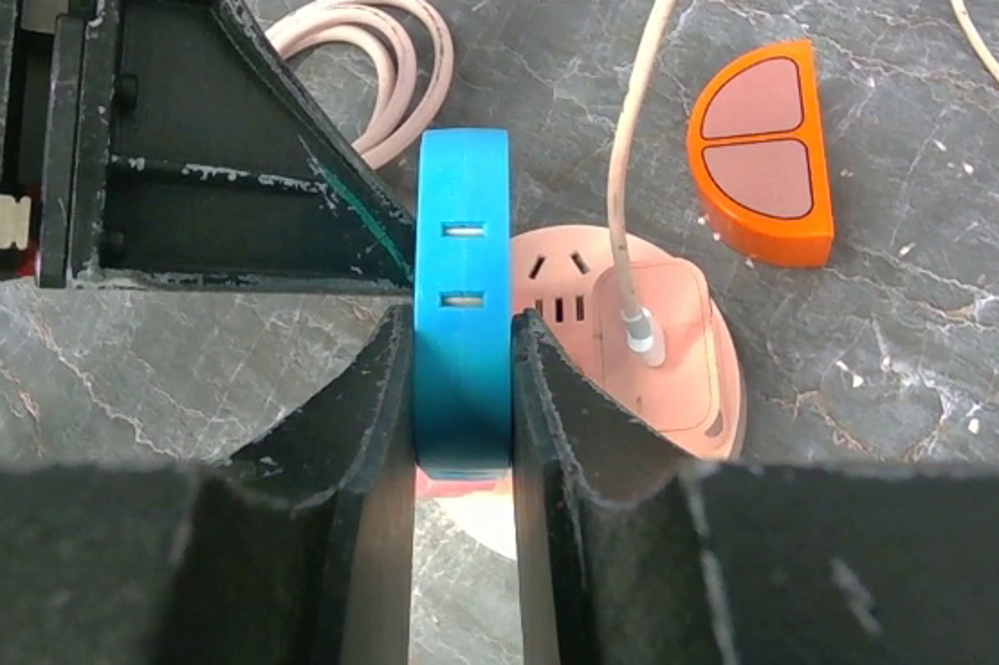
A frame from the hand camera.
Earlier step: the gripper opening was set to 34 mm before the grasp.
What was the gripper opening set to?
The gripper opening was set to 34 mm.
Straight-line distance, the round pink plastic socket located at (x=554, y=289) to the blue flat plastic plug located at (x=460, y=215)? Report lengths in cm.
9.8
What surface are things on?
A grey marble-patterned surface
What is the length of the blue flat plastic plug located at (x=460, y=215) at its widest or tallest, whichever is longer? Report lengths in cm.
6.3
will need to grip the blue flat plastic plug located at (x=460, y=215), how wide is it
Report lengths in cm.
1.6
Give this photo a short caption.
Gripper holding a blue plastic piece
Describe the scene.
A black gripper holds a blue plastic piece with two slots above a grey marbled surface. Behind it is a round pink power socket with a charger and cable plugged in, and an orange half-round object lies to the right. A coiled pale cable and a black bracket-like part are at the upper left.
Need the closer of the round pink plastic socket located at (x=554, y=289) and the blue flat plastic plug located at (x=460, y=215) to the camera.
blue flat plastic plug
